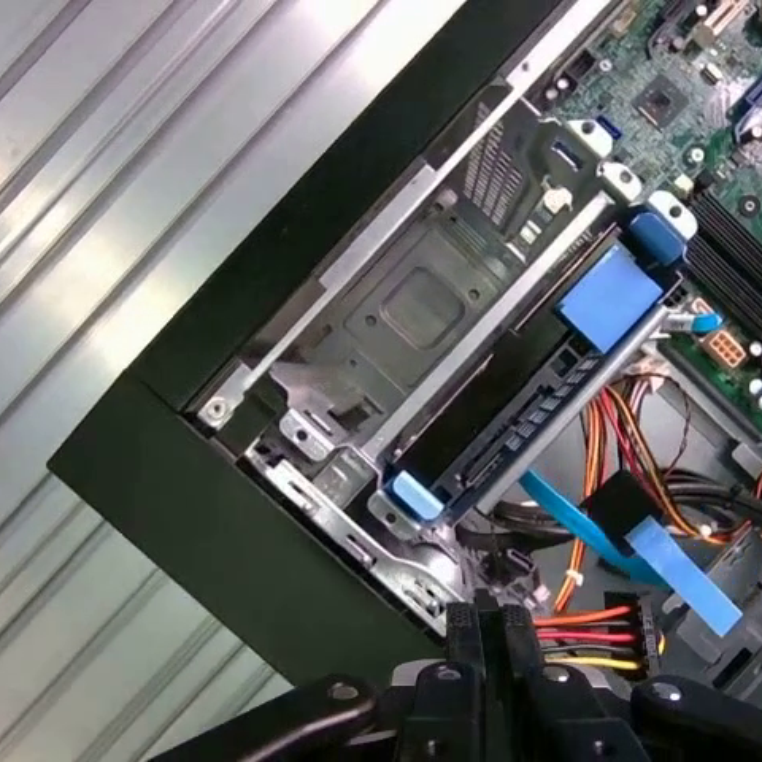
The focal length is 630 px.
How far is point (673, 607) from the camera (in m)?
0.294
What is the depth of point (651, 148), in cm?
32.9
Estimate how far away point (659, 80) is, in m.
0.328
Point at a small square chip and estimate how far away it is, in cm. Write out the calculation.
Location: (662, 102)
Endpoints: (646, 117), (676, 86)
Size in the image = √((676 - 646)² + (117 - 86)²) = 43 px
Physical size ≈ 2.3 cm
Depth = focal length · physical size / size in the image = 630 · 2.3 / 43 = 33.7 cm
